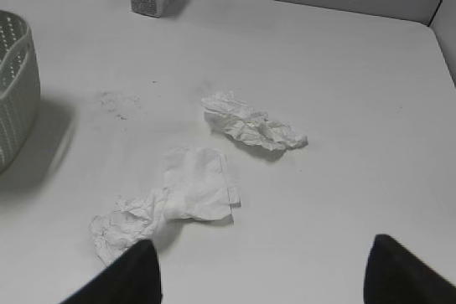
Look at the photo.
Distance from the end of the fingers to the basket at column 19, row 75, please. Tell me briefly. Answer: Distance is 33.7 cm.
